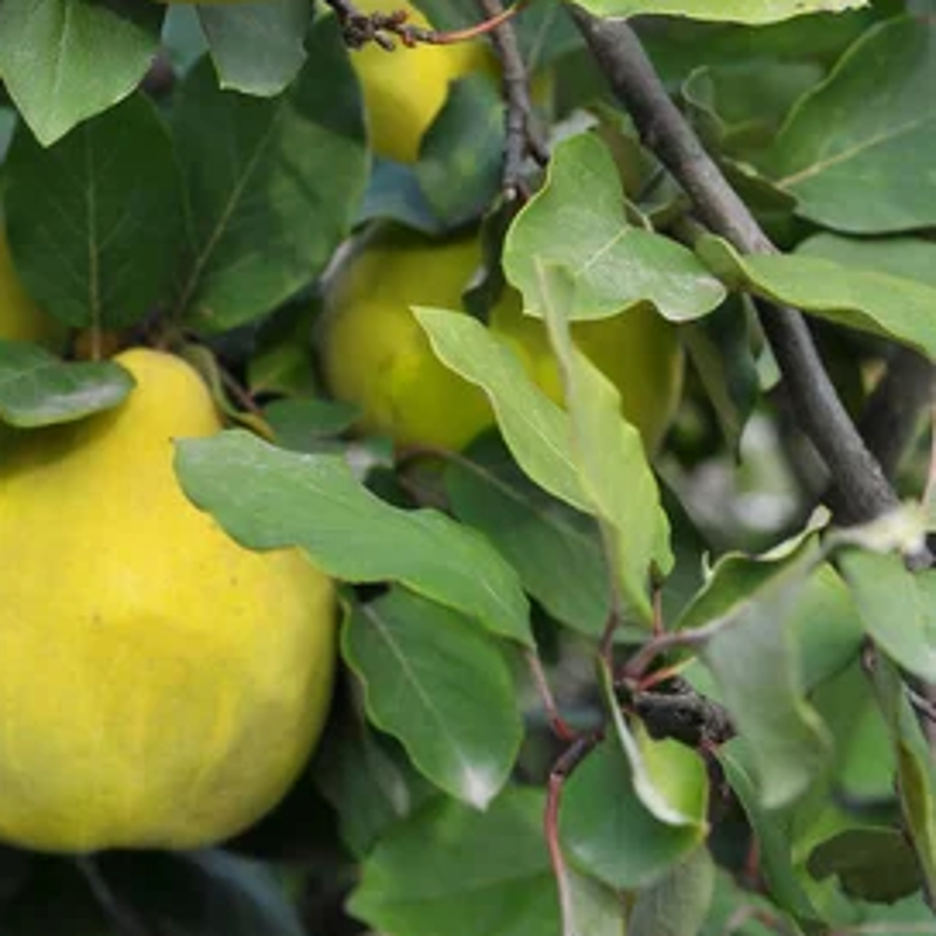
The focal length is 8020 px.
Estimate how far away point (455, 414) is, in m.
1.497
